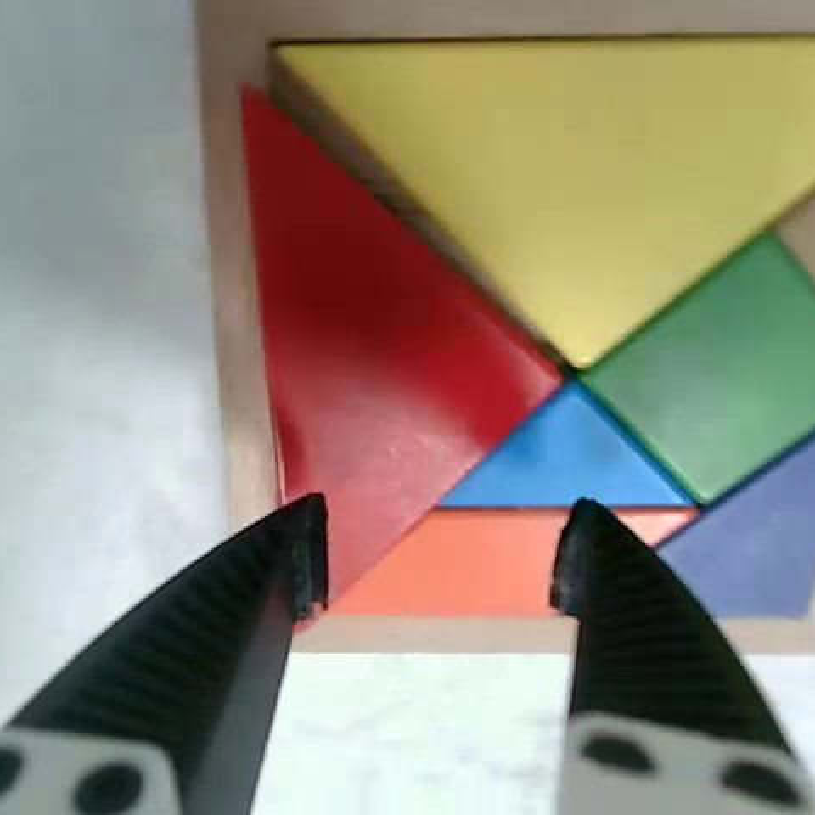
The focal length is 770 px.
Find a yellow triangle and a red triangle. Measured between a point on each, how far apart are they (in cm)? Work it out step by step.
Yellow triangle: pixel (593, 170), depth ≈ 12.9 cm
Red triangle: pixel (401, 377), depth ≈ 14.3 cm
Gap in the image plane ≈ 4.6 cm
Depth gap = 14.3 - 12.9 = 1.4 cm
Total distance = √(gap in the image plane² + depth gap²) = √(4.6² + 1.4²) = 4.8 cm
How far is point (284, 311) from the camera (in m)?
0.138
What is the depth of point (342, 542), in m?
0.158
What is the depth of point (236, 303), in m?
0.139
